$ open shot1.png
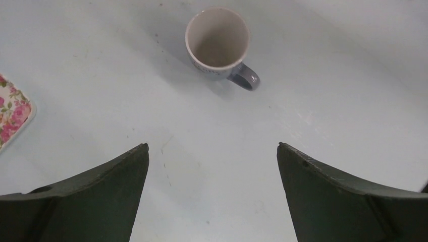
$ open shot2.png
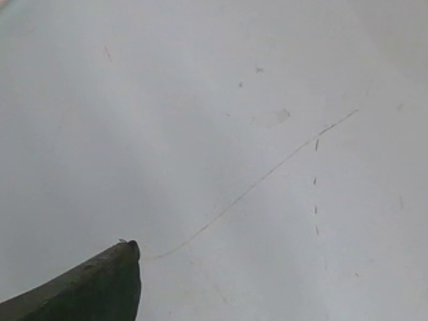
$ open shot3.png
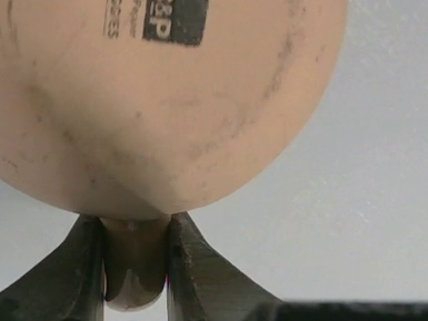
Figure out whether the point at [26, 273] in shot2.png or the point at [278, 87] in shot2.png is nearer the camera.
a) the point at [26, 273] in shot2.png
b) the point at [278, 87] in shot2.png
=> b)
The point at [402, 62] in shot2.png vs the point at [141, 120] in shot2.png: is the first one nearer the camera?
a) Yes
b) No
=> a)
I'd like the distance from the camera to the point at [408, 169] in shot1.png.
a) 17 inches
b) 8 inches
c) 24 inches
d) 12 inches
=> d)
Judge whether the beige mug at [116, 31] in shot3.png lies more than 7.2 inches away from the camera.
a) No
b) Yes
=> a)
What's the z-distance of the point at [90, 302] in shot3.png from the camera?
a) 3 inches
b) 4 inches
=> a)
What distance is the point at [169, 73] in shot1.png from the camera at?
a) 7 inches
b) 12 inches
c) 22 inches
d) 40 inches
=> b)
